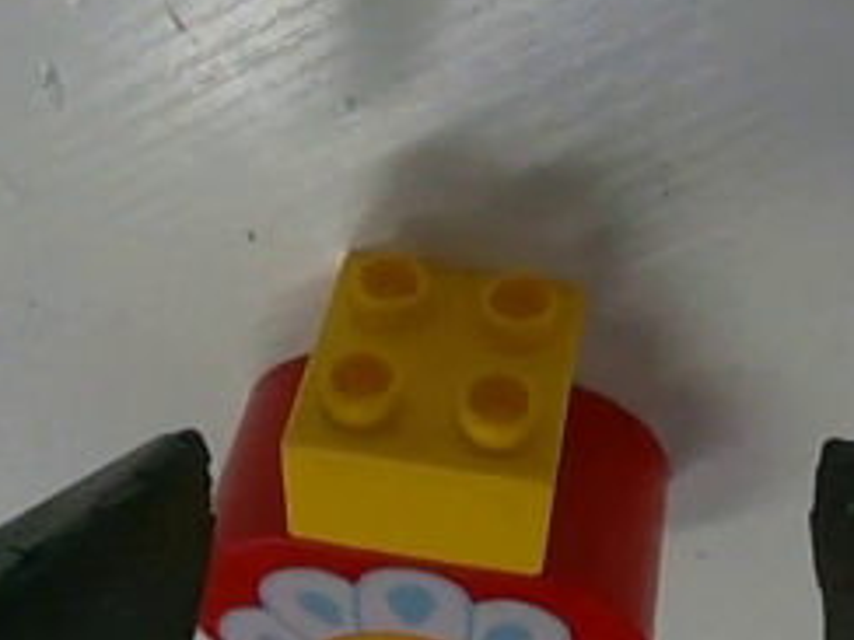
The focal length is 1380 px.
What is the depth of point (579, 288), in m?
0.175
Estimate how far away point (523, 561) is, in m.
0.166
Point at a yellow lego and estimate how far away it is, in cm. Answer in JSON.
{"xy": [432, 410], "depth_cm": 16.0}
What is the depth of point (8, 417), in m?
0.213
